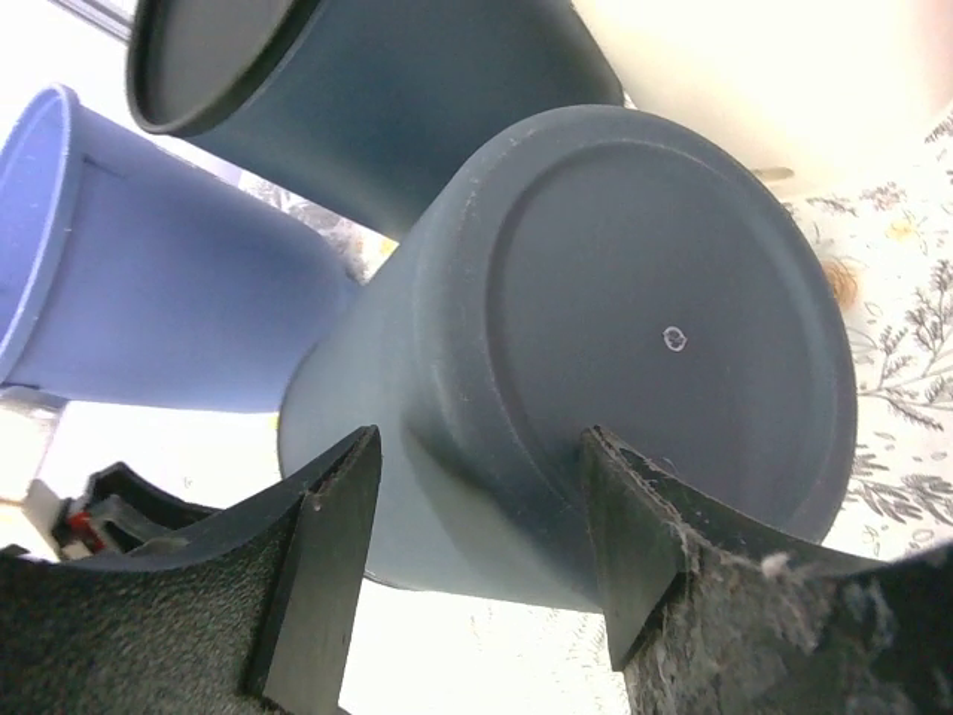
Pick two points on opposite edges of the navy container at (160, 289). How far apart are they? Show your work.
Actual size ≈ 20.2 cm
Opposite edges: (76, 398), (206, 173)
Apparent size = sqrt((206 - 76)^2 + (398 - 173)^2) = 260 px
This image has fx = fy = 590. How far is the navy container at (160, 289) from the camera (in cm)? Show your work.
Distance = focal length * actual size / apparent size = 590 * 20.2 / 260 = 45.8 cm
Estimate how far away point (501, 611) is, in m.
0.422
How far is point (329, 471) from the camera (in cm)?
11.0
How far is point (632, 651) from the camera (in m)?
0.098
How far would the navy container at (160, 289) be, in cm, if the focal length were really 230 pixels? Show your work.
Distance = focal length * actual size / apparent size = 230 * 20.2 / 260 = 17.9 cm
